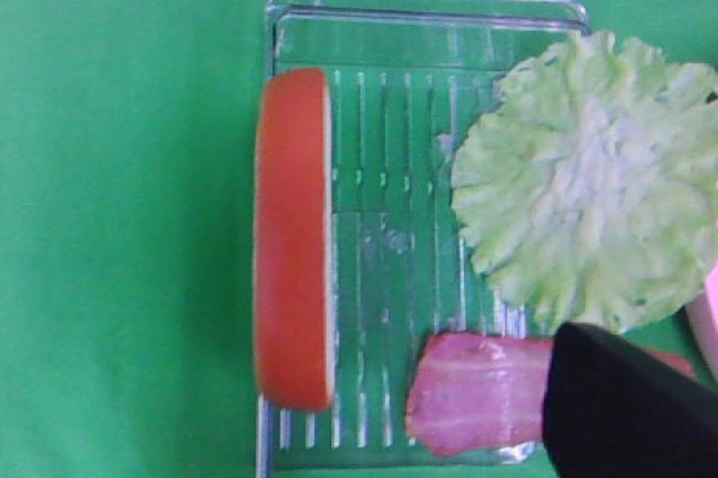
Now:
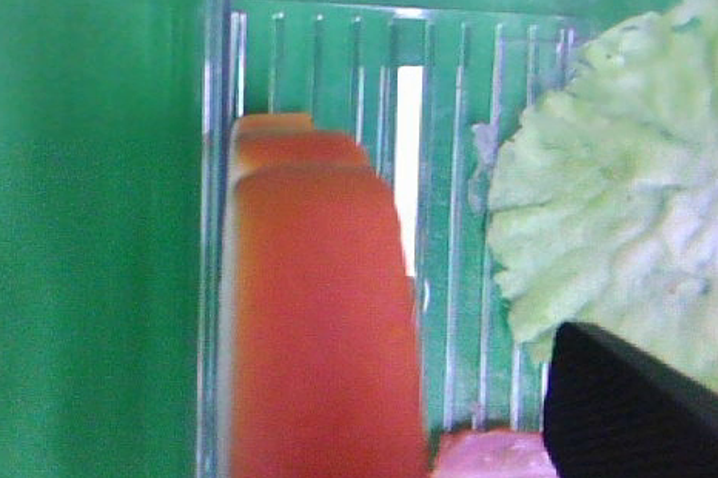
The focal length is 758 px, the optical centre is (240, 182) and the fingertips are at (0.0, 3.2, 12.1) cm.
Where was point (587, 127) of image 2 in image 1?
[507, 131]
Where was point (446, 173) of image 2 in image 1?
[422, 168]
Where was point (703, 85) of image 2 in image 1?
[564, 94]
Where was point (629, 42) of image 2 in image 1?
[523, 77]
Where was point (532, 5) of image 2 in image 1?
[471, 64]
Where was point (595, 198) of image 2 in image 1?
[517, 175]
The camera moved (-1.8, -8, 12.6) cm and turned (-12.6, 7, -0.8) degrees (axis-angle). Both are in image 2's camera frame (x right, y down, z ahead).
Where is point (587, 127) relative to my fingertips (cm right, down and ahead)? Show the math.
Match in image 1: (507, 131)
Lens distortion: small
With the camera's turn undone = (507, 131) rotated by (12.6, -7, 0.8) degrees = (416, -34)
Disparity in x = 416 - 587 = -171 px
Pixels from centre = 416 - 240 = 176 px
Depth = (focal length * move right - pixels from centre * move ahead) / disparity = (758 * (-1.8) - 176 * 12.6) / (-171) = (-1364.4 - 2217.6) / (-171) = -3582 / (-171) = 20.9 cm
Right of the camera = (x - centre x) * depth / focal length = (587 - 240) * 20.9 / 758 = 9.6 cm
Down from the camera = (y - centre y) * depth / focal length = (127 - 182) * 20.9 / 758 = -1.5 cm
Offset = (right, down, depth) - fingertips = (9.6, -1.5, 20.9) - (0.0, 3.2, 12.1) = (9.6, -4.7, 8.8) cm
Would the fingertips close on that exact spot? no
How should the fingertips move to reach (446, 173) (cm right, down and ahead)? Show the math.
Match in image 1: (422, 168)
Lens distortion: small
With the camera's turn undone = (422, 168) rotated by (12.6, -7, 0.8) degrees = (331, 2)
Disparity in y = 2 - 173 = -171 px
Pixels from centre = 2 - 182 = -180 px
Depth = (focal length * move down - pixels from centre * move ahead) / disparity = (758 * (-8) - (-180) * 12.6) / (-171) = (-6064 - (-2268)) / (-171) = -3796 / (-171) = 22.2 cm
Right of the camera = (x - centre x) * depth / focal length = (446 - 240) * 22.2 / 758 = 6.0 cm
Down from the camera = (y - centre y) * depth / focal length = (173 - 182) * 22.2 / 758 = -0.3 cm
Offset = (right, down, depth) - fingertips = (6.0, -0.3, 22.2) - (0.0, 3.2, 12.1) = (6.0, -3.5, 10.1) cm
Would the fingertips close on that exact spot? no
